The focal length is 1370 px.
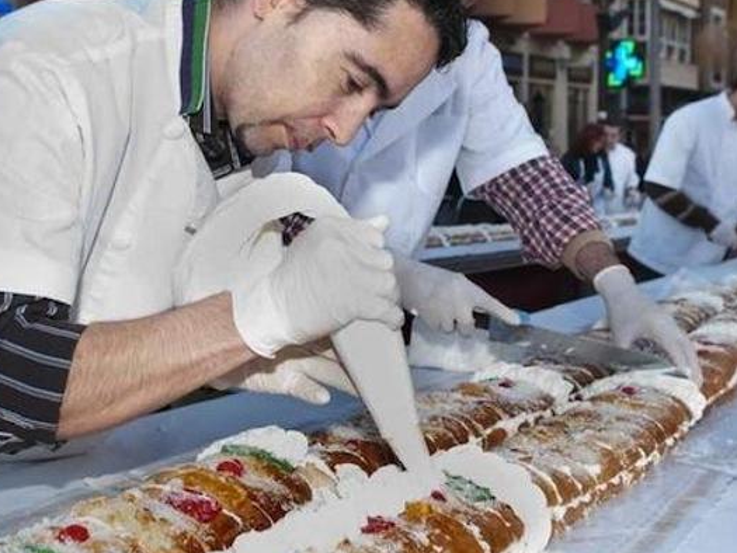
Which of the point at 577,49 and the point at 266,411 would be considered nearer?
the point at 266,411

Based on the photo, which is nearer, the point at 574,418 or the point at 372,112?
the point at 372,112

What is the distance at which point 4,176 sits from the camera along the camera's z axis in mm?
1438

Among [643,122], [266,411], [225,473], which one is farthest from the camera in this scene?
[643,122]

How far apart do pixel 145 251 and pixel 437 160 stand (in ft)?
4.97

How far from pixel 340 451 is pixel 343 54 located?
0.49 m

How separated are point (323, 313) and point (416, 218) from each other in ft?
5.50

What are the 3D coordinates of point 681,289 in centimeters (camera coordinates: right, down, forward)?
(94, 4, 415)

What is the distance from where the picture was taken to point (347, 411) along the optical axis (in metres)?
2.20

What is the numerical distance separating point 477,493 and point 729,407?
100cm

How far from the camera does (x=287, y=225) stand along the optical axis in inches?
92.5

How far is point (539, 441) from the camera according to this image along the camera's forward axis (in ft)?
6.27

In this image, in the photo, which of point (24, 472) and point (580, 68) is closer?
point (24, 472)

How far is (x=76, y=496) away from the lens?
68.9 inches

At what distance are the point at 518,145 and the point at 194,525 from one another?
1.97 m

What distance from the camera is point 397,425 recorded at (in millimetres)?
1615

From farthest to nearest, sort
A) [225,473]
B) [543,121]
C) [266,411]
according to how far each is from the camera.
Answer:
1. [543,121]
2. [266,411]
3. [225,473]

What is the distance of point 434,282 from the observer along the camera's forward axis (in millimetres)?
2336

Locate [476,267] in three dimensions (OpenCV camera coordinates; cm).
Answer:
(43, -4, 542)

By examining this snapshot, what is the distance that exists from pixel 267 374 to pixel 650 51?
23.0m

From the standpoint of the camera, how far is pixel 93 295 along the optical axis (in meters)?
1.73

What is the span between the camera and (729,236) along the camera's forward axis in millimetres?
5507

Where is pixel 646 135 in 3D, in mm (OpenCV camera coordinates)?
(6995, -3556, 34788)
